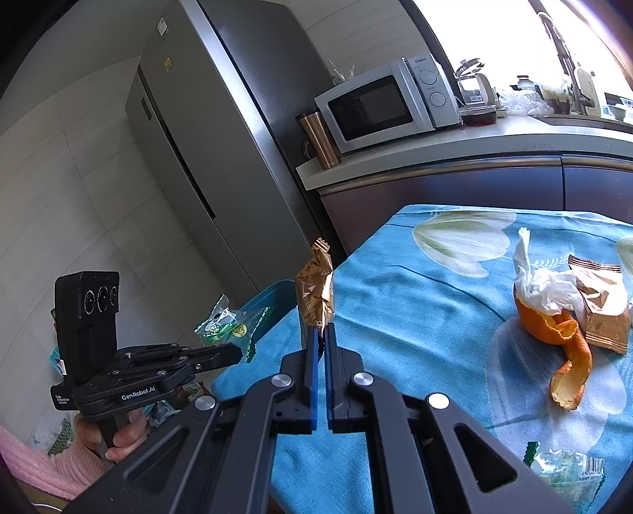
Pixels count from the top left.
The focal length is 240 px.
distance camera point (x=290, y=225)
79.1 centimeters
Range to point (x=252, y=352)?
19.9 centimeters
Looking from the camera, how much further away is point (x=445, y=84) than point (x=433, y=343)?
28.2 centimeters
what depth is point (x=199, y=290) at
143.6 centimeters
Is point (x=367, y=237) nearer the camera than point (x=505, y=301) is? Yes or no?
no
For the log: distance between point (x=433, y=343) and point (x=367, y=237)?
60.4 centimeters
